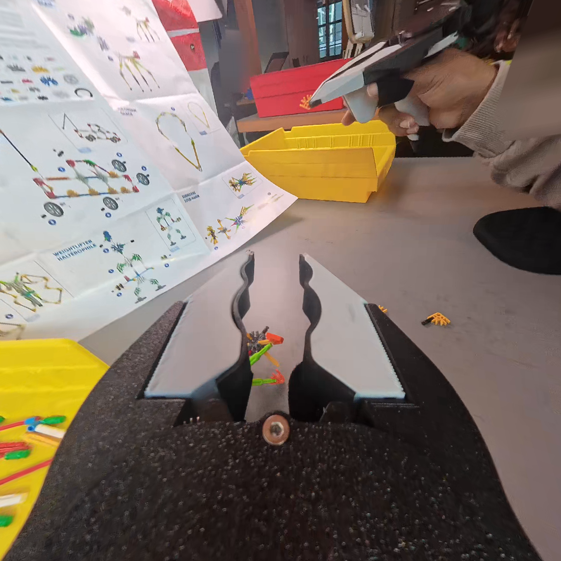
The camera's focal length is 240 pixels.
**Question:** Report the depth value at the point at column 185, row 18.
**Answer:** Approx. 0.430 m.

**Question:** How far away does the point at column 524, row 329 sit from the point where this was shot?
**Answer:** Approx. 0.225 m.

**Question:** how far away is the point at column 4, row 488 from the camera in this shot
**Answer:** Approx. 0.183 m.

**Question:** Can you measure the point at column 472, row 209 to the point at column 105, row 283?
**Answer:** Approx. 0.588 m.

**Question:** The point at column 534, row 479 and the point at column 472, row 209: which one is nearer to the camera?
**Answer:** The point at column 534, row 479.

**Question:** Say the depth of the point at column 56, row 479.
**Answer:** Approx. 0.048 m.

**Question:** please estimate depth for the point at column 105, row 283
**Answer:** Approx. 0.342 m.

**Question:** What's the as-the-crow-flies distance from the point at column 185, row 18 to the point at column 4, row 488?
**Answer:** Approx. 0.688 m.

